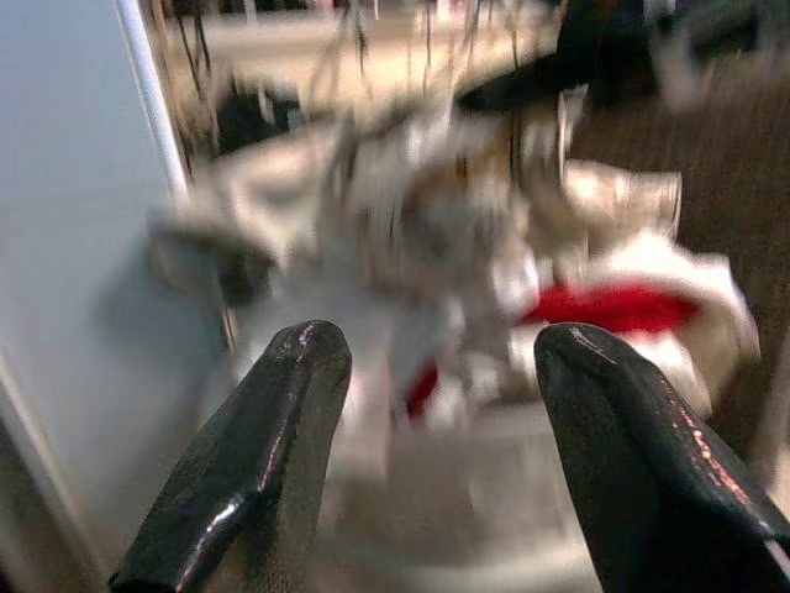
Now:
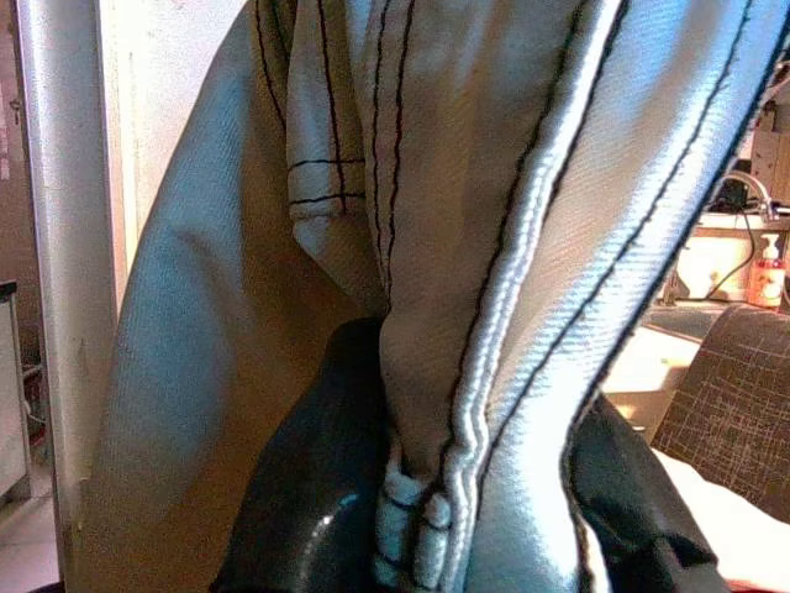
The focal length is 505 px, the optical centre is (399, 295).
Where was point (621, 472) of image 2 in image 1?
moved
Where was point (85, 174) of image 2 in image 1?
out of view
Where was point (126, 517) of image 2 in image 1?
out of view
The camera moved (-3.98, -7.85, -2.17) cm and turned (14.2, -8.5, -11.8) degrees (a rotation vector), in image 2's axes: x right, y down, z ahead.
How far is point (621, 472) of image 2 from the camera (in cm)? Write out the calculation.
Match in image 1: it moved, so can't triangulate
Depth ≈ 6.2 cm
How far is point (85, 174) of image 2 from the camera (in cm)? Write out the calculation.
Match in image 1: out of view, so can't triangulate
Depth ≈ 31.7 cm
